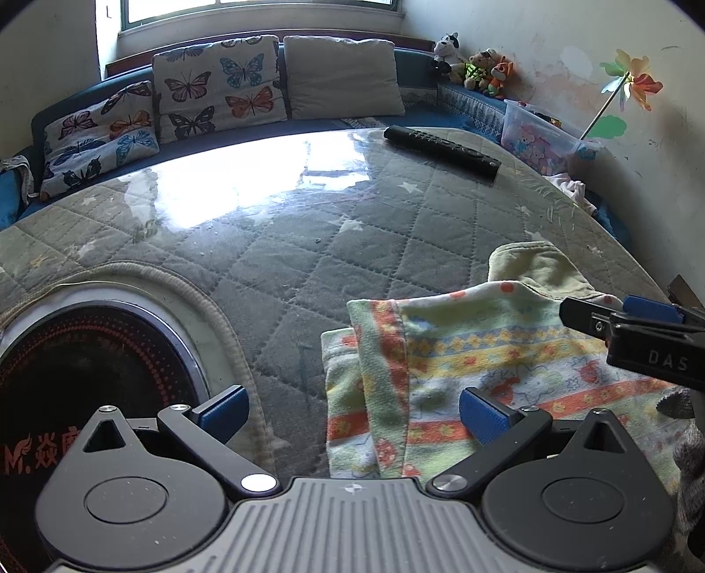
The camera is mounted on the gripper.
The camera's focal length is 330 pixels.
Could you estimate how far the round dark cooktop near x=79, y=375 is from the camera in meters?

The camera is 0.157 metres from the round dark cooktop near x=79, y=375.

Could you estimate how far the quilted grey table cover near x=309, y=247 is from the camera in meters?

The camera is 0.245 metres from the quilted grey table cover near x=309, y=247.

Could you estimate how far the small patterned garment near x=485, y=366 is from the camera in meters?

The camera is 0.166 metres from the small patterned garment near x=485, y=366.

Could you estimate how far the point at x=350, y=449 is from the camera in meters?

The camera is 0.144 metres from the point at x=350, y=449.

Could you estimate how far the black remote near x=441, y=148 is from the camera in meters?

The camera is 0.382 metres from the black remote near x=441, y=148.

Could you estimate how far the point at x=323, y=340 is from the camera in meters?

The camera is 0.183 metres from the point at x=323, y=340.

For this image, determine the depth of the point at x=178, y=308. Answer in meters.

The point at x=178, y=308 sits about 0.197 metres away.

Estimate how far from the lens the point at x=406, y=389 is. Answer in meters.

That's 0.155 metres.

